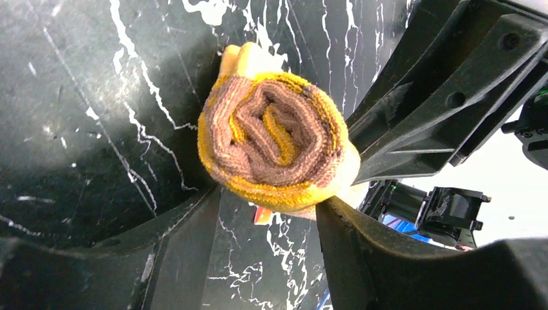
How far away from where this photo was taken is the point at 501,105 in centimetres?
16.2

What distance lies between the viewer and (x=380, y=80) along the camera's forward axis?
174 mm

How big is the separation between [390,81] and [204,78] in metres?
0.113

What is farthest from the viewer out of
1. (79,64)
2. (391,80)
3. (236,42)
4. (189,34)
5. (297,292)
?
(297,292)

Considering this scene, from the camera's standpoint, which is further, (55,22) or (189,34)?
(189,34)

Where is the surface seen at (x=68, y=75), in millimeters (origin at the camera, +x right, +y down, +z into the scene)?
(-62, -25, 85)

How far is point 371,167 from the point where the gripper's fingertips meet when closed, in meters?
0.068

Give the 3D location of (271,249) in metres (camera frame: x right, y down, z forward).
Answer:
(0.002, 0.074, 0.225)

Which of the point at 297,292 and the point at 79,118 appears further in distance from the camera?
the point at 297,292

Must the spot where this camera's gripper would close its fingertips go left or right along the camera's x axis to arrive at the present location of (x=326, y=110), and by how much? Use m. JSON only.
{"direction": "right", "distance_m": 0.023}

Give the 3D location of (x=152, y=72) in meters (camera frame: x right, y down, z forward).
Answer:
(-0.044, -0.032, 0.105)

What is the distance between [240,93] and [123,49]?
44mm

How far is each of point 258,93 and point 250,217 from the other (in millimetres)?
100

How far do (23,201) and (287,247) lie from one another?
0.653 feet

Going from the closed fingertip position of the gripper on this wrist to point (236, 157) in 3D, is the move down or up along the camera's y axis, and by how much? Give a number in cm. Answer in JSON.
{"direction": "up", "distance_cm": 1.9}

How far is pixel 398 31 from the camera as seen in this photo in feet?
1.023

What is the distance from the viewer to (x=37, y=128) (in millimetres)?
82

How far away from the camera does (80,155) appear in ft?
0.309

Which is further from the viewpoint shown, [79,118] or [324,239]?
[324,239]

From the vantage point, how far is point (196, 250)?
0.374ft

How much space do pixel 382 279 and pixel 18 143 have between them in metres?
0.105

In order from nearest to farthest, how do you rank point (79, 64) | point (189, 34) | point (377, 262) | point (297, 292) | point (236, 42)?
point (377, 262)
point (79, 64)
point (189, 34)
point (236, 42)
point (297, 292)

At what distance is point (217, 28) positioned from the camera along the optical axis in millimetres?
122

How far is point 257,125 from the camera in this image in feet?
0.369

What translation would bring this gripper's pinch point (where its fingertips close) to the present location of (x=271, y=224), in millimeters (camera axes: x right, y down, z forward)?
(4, 32, 64)

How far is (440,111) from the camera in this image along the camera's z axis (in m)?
0.151
